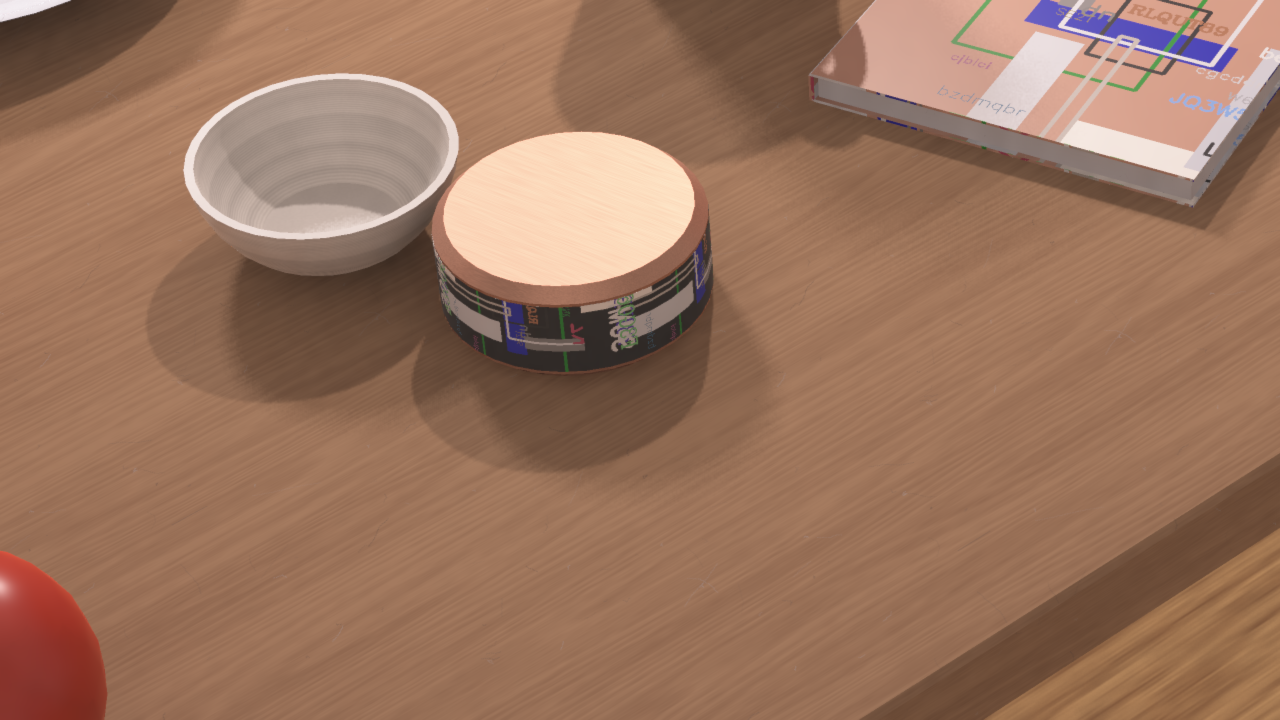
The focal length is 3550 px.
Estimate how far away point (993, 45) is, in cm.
117.3
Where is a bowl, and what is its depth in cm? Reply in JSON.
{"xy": [323, 171], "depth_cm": 115.3}
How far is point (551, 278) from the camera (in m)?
1.06
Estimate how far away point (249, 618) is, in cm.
100.4
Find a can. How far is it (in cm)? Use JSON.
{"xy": [573, 253], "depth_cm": 106.4}
